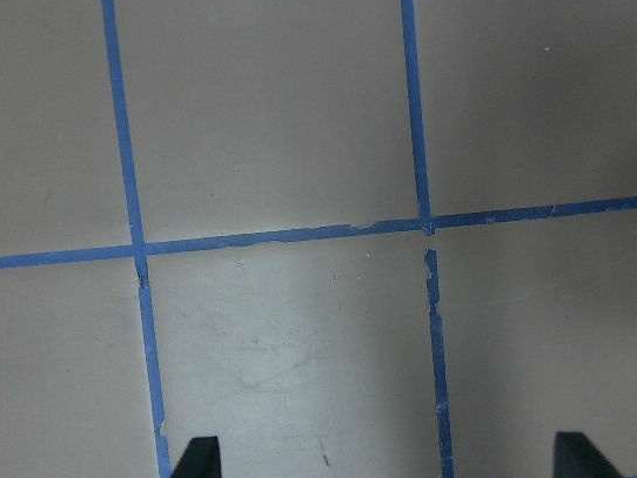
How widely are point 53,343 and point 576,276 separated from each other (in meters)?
0.443

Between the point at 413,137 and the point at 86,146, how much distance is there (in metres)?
0.268

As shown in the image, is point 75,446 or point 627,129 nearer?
point 627,129

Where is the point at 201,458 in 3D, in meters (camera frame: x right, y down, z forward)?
(-0.028, 0.053, 0.132)

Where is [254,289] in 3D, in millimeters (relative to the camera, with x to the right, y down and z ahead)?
(-54, 42, 459)

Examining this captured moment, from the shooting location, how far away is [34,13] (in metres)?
0.453

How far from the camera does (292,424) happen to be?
1.520 feet

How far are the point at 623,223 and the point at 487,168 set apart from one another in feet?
0.404

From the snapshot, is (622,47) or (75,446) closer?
(622,47)

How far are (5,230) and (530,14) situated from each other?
0.466 meters

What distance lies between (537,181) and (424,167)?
94 millimetres

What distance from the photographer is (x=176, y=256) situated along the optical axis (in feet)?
1.508

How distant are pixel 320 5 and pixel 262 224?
0.184 meters

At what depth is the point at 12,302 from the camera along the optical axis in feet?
1.531

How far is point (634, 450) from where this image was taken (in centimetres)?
45.3

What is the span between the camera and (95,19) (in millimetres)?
452

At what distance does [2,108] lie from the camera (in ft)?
1.504

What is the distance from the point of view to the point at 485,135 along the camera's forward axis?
17.50 inches

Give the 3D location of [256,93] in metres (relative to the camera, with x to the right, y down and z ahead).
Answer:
(-0.050, -0.119, 0.450)

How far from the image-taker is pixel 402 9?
1.450ft
